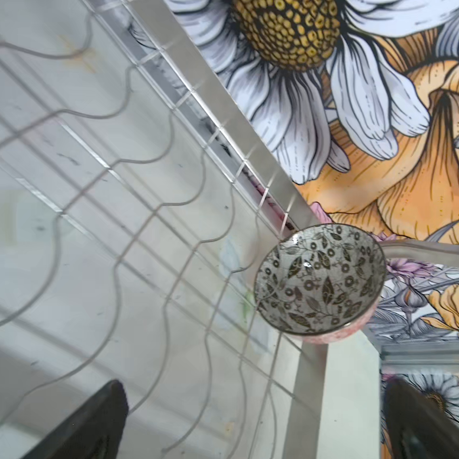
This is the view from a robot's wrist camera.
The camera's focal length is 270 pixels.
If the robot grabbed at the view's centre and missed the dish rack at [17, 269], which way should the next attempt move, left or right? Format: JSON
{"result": "left"}

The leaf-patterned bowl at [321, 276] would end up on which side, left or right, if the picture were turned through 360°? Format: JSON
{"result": "right"}

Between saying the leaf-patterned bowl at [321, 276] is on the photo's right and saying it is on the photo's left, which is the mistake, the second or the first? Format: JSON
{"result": "the second"}

